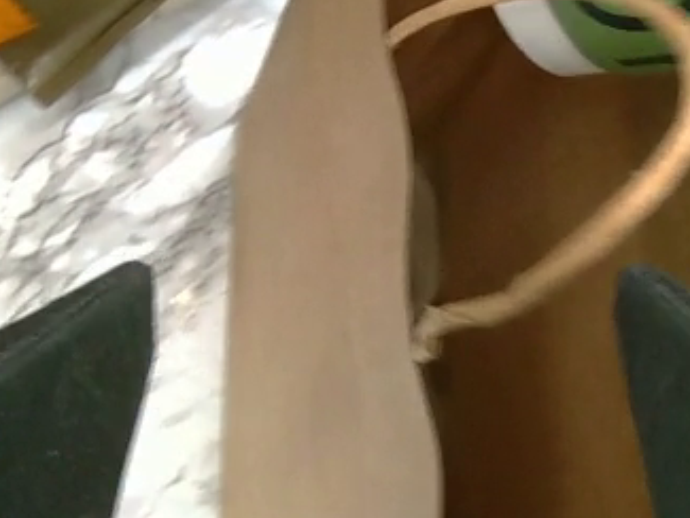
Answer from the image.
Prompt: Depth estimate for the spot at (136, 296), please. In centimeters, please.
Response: around 14.4 cm

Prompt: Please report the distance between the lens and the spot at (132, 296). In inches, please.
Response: around 5.6 in

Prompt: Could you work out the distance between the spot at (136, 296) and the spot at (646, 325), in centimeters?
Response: around 8.4 cm

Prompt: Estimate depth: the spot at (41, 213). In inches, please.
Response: around 18.3 in

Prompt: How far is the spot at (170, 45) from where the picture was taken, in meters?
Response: around 0.502 m

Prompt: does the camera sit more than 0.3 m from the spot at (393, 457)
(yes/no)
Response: no

